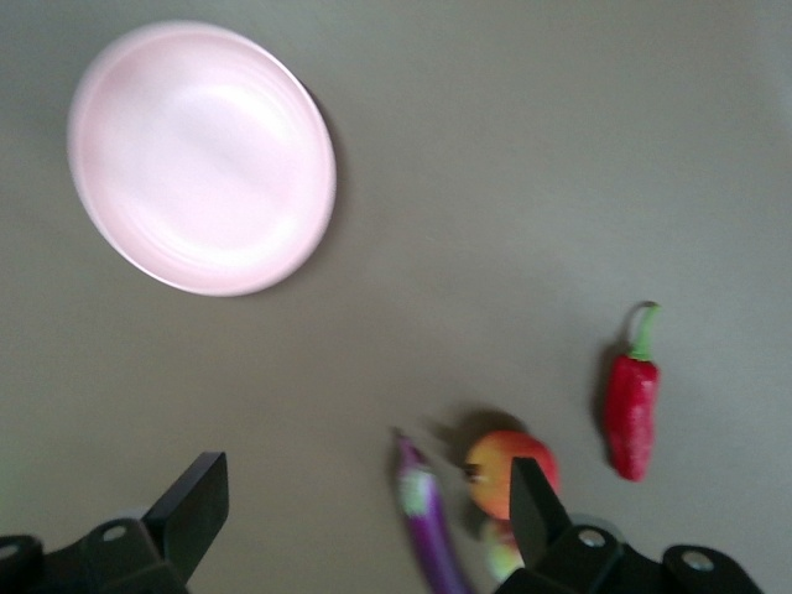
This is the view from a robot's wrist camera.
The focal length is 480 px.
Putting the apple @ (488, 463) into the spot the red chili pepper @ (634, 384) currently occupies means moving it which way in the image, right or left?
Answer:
right
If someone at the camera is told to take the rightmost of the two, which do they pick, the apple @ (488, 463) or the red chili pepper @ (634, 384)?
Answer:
the red chili pepper
